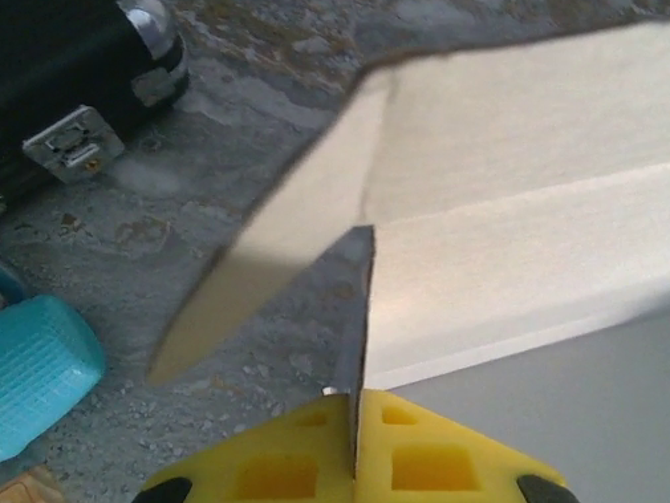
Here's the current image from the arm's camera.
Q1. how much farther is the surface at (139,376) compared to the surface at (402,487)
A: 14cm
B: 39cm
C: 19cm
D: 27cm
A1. A: 14cm

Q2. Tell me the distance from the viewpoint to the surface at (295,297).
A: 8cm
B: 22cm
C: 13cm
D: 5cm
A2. B: 22cm

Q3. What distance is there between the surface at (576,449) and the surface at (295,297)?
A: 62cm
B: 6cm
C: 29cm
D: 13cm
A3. D: 13cm

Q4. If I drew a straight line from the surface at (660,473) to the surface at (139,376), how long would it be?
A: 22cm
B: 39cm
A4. A: 22cm

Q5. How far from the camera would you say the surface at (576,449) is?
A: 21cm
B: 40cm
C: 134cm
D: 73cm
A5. A: 21cm

